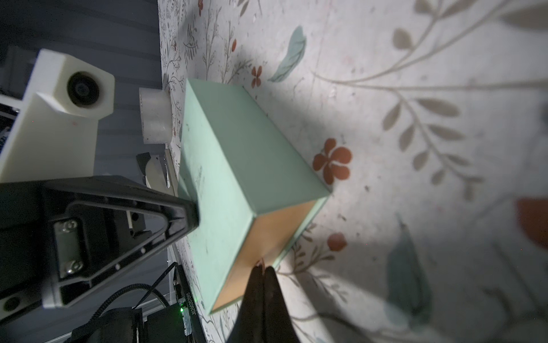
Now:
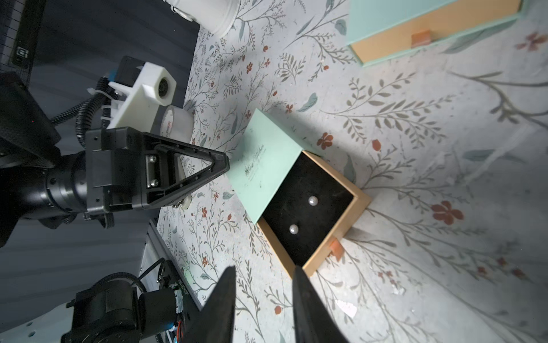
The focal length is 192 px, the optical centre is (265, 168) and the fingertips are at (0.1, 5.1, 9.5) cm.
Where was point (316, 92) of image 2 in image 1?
[302, 24]
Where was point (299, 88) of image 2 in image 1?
[269, 22]
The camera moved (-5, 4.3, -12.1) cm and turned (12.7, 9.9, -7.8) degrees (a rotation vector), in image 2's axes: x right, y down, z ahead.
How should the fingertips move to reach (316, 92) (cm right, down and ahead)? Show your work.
In image 1: (302, 24)
Lens distortion: small
Without the rotation = (302, 24) rotated by (-12.7, -9.9, 7.8) degrees = (280, 87)
Shift in x = 280 - 316 = -36 px
Pixels from centre = 280 - 265 = 15 px
Depth = (focal length · move right - pixels from centre · move ahead) / shift = (192 · (-5) - 15 · (-12.1)) / (-36) = (-960 - (-181.5)) / (-36) = -778.5 / (-36) = 21.6 cm
Right of the camera ≈ 5.7 cm
Down from the camera ≈ -7.9 cm
Offset = (right, down, depth) - fingertips = (5.7, -7.9, 21.6) - (0.1, 5.1, 9.5) = (5.6, -13.0, 12.1) cm
Would the fingertips close on that exact spot? no
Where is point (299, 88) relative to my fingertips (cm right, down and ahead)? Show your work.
In image 1: (269, 22)
Lens distortion: small
Without the rotation = (269, 22) rotated by (-12.7, -9.9, 7.8) degrees = (252, 79)
Shift in x = 252 - 299 = -47 px
Pixels from centre = 252 - 265 = -13 px
Depth = (focal length · move right - pixels from centre · move ahead) / shift = (192 · (-5) - (-13) · (-12.1)) / (-47) = (-960 - 157.3) / (-47) = -1117.3 / (-47) = 23.8 cm
Right of the camera ≈ 4.2 cm
Down from the camera ≈ -9.2 cm
Offset = (right, down, depth) - fingertips = (4.2, -9.2, 23.8) - (0.1, 5.1, 9.5) = (4.1, -14.3, 14.3) cm
Would the fingertips close on that exact spot? no
